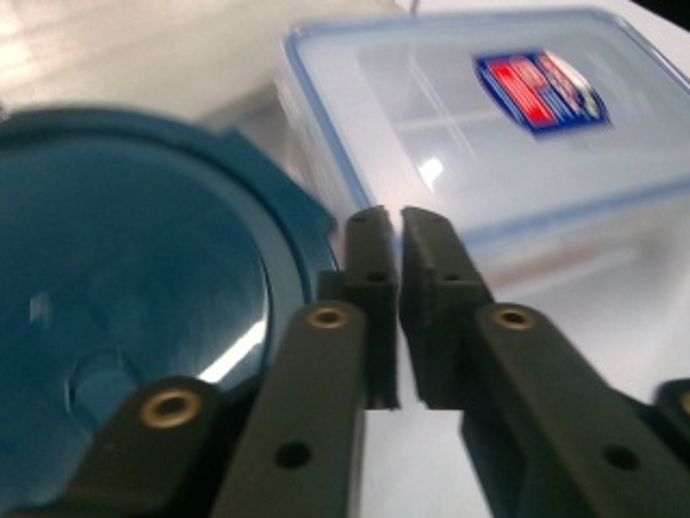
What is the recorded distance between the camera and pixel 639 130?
0.200 metres

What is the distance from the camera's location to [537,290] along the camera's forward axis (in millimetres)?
227

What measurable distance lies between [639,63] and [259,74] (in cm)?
19.8

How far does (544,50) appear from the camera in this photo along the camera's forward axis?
216 millimetres

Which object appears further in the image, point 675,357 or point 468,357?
point 675,357

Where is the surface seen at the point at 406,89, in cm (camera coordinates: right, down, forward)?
(2.5, -6.7, 18.4)

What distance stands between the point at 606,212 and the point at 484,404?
127mm

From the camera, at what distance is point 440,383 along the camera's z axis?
0.279 feet

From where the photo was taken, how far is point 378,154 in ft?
0.533

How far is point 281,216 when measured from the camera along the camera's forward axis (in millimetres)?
156

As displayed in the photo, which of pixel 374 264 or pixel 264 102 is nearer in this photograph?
pixel 374 264

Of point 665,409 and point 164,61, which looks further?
point 164,61

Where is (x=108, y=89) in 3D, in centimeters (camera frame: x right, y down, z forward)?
(-11.5, -8.3, 23.1)

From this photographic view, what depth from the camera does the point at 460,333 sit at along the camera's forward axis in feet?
0.270

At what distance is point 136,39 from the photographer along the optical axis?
0.831ft

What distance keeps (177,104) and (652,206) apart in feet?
0.711

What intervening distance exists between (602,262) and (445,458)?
14.1cm

